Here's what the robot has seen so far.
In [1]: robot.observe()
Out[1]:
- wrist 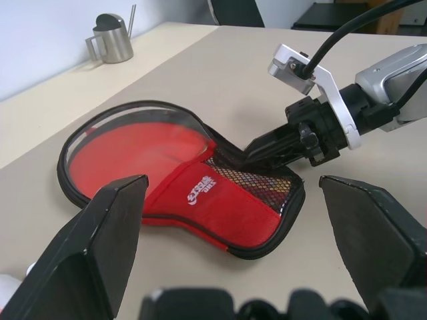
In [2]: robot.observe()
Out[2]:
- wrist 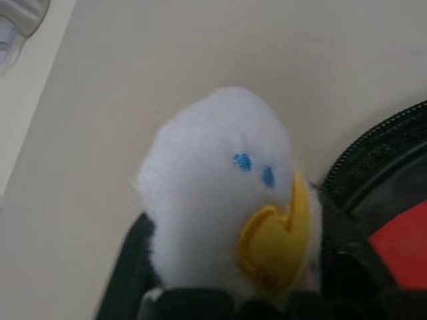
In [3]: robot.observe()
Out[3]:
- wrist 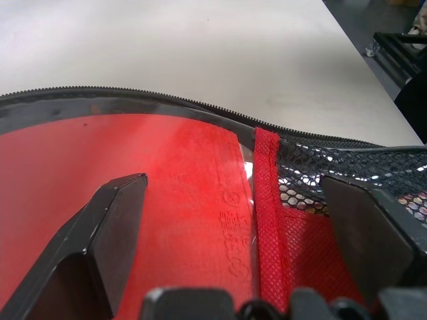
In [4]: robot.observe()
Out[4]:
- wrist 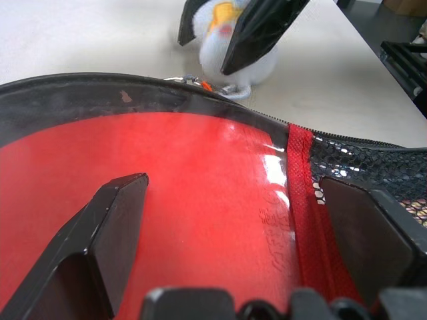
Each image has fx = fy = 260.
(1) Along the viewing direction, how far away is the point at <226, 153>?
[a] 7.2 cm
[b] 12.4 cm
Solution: b
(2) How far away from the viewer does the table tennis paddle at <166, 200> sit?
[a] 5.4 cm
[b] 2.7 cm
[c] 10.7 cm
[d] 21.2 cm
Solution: c
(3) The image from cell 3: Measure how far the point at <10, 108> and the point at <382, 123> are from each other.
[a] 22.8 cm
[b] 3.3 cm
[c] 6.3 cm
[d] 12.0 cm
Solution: a
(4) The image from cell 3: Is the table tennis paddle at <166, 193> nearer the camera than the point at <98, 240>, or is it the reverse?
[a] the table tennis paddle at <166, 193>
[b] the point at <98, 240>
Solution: b
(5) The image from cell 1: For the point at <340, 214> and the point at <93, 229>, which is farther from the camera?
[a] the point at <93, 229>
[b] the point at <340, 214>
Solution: b
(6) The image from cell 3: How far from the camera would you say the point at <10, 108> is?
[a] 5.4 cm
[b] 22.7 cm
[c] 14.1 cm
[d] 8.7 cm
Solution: c
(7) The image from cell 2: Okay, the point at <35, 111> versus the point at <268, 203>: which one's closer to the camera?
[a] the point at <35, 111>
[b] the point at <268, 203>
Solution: b
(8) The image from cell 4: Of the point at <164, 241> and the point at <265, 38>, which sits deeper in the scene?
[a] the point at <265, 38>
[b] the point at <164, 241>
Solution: a
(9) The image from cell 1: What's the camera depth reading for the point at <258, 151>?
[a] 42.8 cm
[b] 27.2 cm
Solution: b
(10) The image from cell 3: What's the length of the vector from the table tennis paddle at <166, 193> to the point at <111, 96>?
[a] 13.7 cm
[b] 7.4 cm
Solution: b
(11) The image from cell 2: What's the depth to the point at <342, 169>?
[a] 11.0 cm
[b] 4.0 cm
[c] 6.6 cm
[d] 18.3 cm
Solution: a
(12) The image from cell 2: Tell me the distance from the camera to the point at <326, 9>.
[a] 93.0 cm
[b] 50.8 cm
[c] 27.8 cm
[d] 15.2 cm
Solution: d
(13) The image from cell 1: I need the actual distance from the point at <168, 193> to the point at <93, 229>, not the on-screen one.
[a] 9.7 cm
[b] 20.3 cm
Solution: b
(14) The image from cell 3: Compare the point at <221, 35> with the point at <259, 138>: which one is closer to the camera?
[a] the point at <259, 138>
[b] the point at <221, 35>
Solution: a
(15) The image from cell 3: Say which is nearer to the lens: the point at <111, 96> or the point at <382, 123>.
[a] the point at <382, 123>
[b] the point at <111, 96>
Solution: b
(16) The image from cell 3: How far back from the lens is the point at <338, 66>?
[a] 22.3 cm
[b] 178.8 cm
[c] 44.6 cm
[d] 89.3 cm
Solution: a
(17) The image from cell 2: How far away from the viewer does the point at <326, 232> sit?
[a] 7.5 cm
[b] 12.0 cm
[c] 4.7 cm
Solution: a
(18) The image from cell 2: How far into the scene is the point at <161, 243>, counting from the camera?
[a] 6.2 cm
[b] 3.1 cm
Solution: a
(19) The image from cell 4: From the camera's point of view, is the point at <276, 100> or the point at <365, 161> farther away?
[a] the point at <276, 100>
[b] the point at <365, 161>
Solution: a
